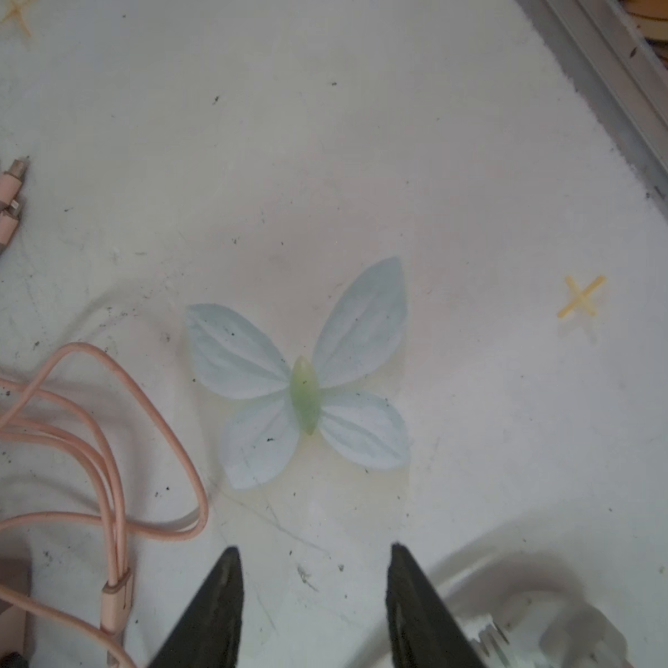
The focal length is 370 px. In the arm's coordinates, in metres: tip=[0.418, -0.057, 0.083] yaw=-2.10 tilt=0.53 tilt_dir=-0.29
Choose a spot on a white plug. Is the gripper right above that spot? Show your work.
White plug: pixel (543, 635)
Where the gripper would land: (333, 481)
Gap right in the picture ≈ 0.079 m
Gap up in the picture ≈ -0.043 m
Picture right, in the arm's axes = (cos(yaw), sin(yaw)) = (cos(-2.10), sin(-2.10)) = (-0.505, -0.863)
Picture up, in the arm's axes = (-sin(yaw), cos(yaw)) = (0.863, -0.505)
Move = gap right × picture right + gap up × picture up = 0.079 × (-0.505, -0.863) + (-0.043) × (0.863, -0.505) = (-0.077, -0.046) m
Target = tip + move = (0.418, -0.057) + (-0.077, -0.046) = (0.341, -0.103) m
Length of the move = √((-0.077)² + (-0.046)²) = 0.090 m
Lined up (within 0.02 m)? 0.090 ≥ 0.02, so no
